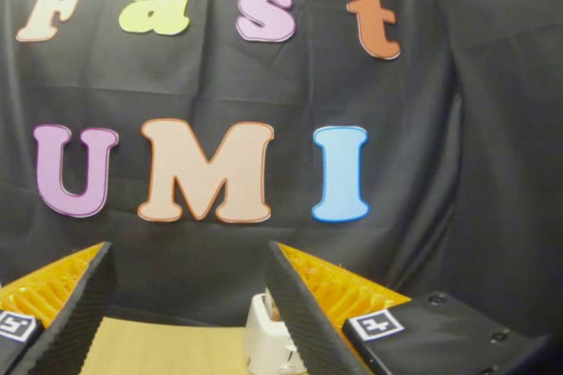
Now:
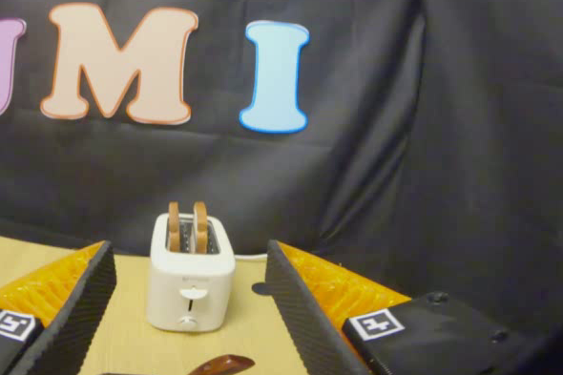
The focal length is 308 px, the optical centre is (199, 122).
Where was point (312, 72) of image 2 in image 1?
[371, 165]
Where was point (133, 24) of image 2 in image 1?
[218, 138]
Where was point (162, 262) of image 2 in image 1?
[267, 328]
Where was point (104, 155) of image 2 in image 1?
[196, 250]
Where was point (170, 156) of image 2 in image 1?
[256, 248]
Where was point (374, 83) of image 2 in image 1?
[422, 167]
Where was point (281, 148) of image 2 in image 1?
[348, 233]
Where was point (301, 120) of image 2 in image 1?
[363, 209]
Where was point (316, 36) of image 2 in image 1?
[372, 133]
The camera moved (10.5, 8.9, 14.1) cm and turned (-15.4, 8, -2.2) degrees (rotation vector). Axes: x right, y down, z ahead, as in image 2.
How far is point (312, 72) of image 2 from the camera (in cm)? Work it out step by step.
Same point in image 1: (371, 165)
Lens distortion: too large to triangulate
Estimated depth ≈ 79.6 cm
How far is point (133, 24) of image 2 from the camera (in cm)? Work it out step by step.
Same point in image 1: (218, 138)
Lens distortion: too large to triangulate
Estimated depth ≈ 76.3 cm
